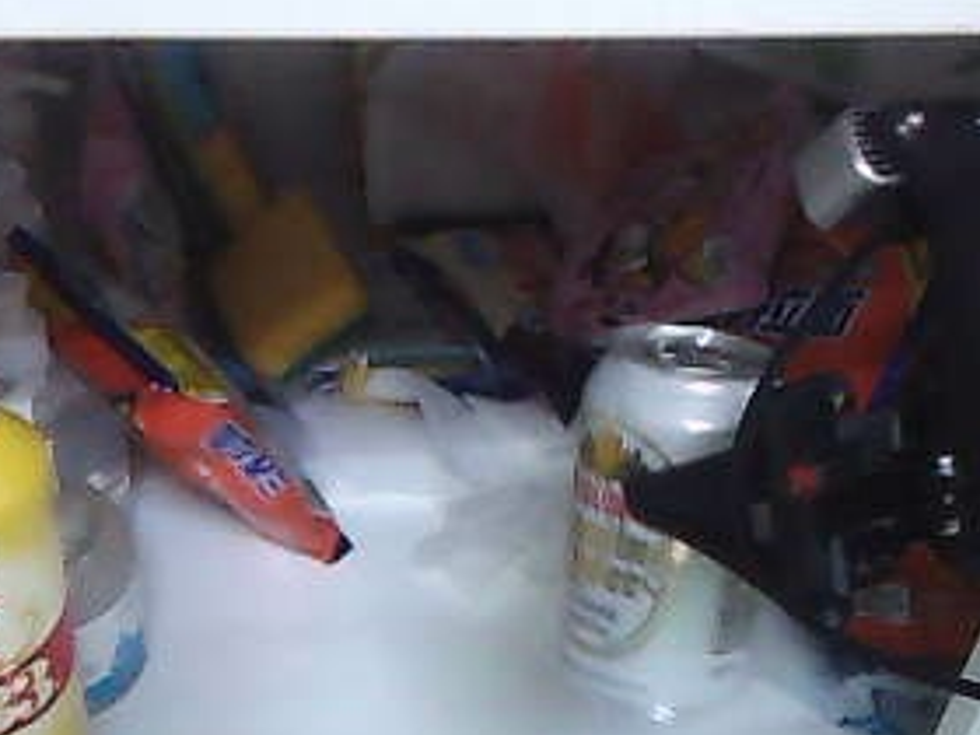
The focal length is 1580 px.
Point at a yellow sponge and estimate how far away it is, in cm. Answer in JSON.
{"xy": [292, 292], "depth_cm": 87.5}
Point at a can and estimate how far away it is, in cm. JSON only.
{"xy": [656, 614], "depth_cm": 51.0}
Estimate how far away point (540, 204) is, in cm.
100.4
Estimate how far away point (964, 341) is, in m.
0.42
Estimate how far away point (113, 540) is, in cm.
71.6
